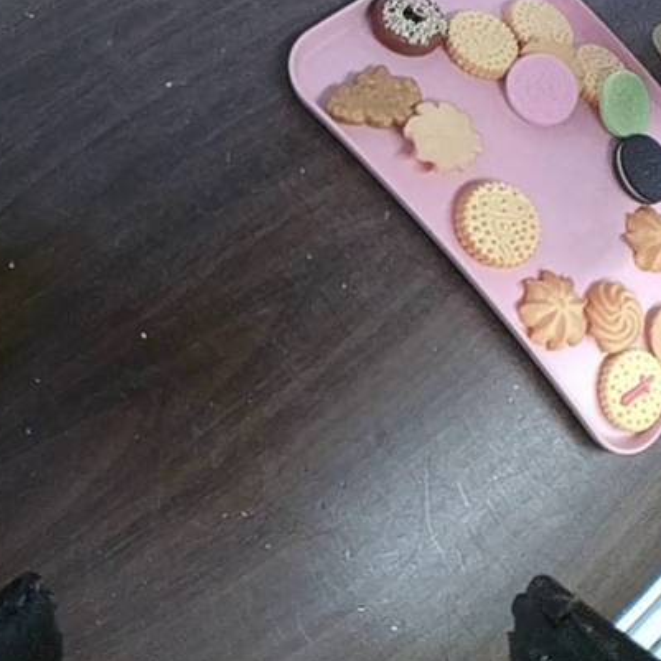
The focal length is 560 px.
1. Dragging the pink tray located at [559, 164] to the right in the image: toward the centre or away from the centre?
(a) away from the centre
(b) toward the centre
a
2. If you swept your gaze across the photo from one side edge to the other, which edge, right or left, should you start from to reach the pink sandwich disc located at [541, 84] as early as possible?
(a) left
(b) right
b
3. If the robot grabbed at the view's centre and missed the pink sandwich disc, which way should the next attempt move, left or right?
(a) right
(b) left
a
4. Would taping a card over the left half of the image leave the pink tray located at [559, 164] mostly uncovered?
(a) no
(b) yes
b
